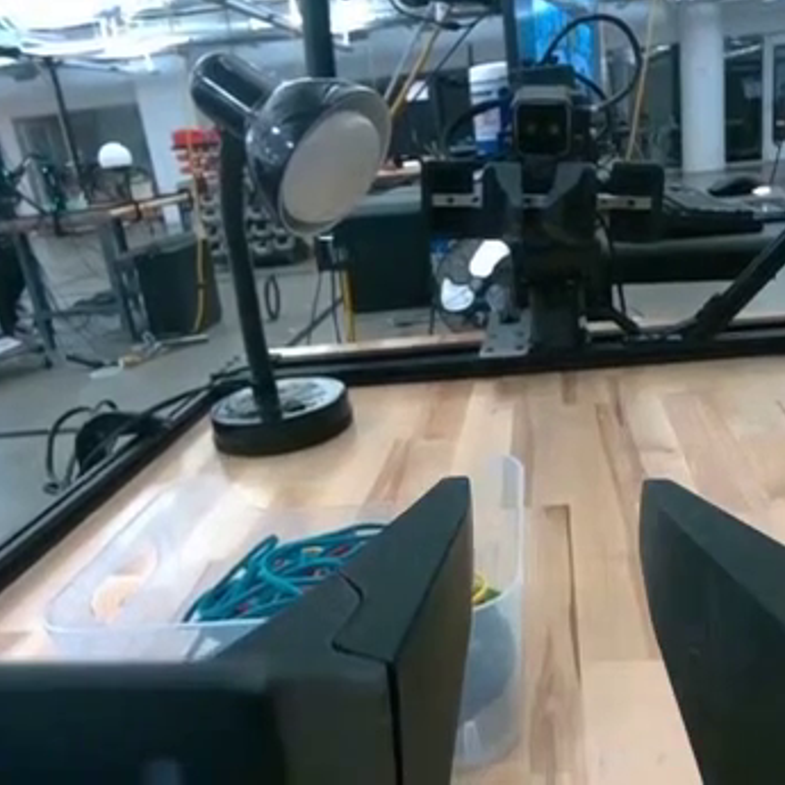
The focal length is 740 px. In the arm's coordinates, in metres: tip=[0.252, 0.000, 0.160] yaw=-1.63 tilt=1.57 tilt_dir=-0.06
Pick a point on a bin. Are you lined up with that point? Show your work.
Bin: at (121, 599)
Going straight down, the gripper lands: below the picture
Offset right in the picture ≈ -0.217 m
Offset up in the picture ≈ 0.219 m
Picture right, in the arm's axes = (cos(yaw), sin(yaw)) = (cos(-1.63), sin(-1.63)) = (-0.059, -0.998)
Picture up, in the arm's axes = (-sin(yaw), cos(yaw)) = (0.998, -0.059)
Move = offset right × picture right + offset up × picture up = -0.217 × (-0.059, -0.998) + 0.219 × (0.998, -0.059) = (0.231, 0.204) m
Goal = tip + move = (0.252, 0.000) + (0.231, 0.204) = (0.483, 0.204) m
Length of the move = √(0.231² + 0.204²) = 0.308 m
Lined up (within 0.02 m)? 0.308 ≥ 0.02, so no
